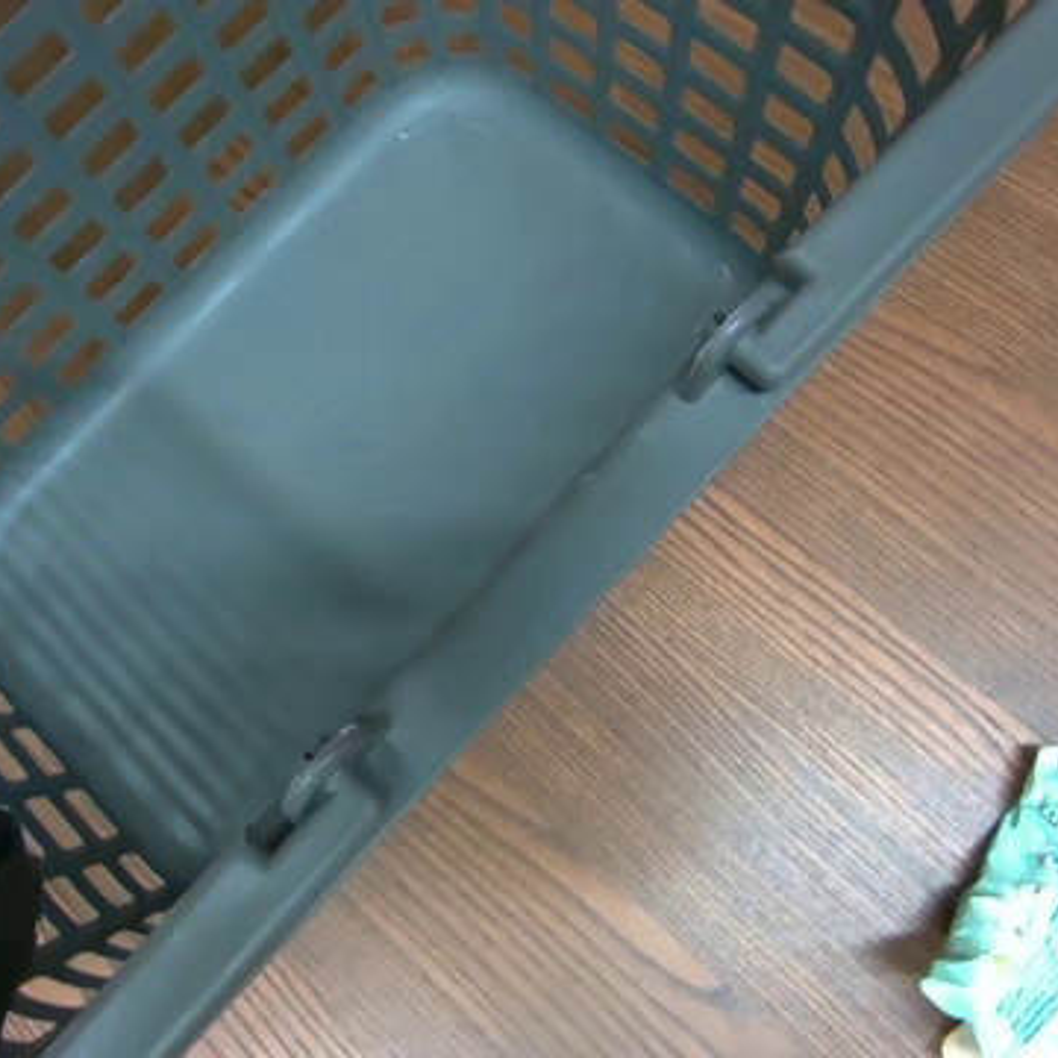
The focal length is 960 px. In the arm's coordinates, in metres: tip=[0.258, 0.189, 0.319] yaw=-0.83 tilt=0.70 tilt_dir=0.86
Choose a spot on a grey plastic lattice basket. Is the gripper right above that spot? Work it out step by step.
Grey plastic lattice basket: at (180, 348)
Where the gripper would land: (581, 792)
Gap right in the image ≈ -0.185 m
Gap up in the image ≈ 0.201 m
Image right, in the arm's axes = (cos(yaw), sin(yaw)) = (cos(-0.83), sin(-0.83)) = (0.675, -0.738)
Image up, in the arm's axes = (-sin(yaw), cos(yaw)) = (0.738, 0.675)
Move = gap right · image right + gap up · image up = -0.185 · (0.675, -0.738) + 0.201 · (0.738, 0.675) = (0.023, 0.272) m
Target = tip + move = (0.258, 0.189) + (0.023, 0.272) = (0.281, 0.461) m
Length of the move = √(0.023² + 0.272²) = 0.273 m
Lined up (within 0.02 m)? 0.273 ≥ 0.02, so no
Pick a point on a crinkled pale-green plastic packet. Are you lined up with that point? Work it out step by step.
Crinkled pale-green plastic packet: at (994, 983)
Where the gripper would land: (581, 792)
Gap right in the image ≈ 0.151 m
Gap up in the image ≈ -0.066 m
Image right, in the arm's axes = (cos(yaw), sin(yaw)) = (cos(-0.83), sin(-0.83)) = (0.675, -0.738)
Image up, in the arm's axes = (-sin(yaw), cos(yaw)) = (0.738, 0.675)
Move = gap right · image right + gap up · image up = 0.151 · (0.675, -0.738) + (-0.066) · (0.738, 0.675) = (0.053, -0.156) m
Target = tip + move = (0.258, 0.189) + (0.053, -0.156) = (0.311, 0.033) m
Length of the move = √(0.053² + (-0.156)²) = 0.165 m
Lined up (within 0.02 m)? 0.165 ≥ 0.02, so no
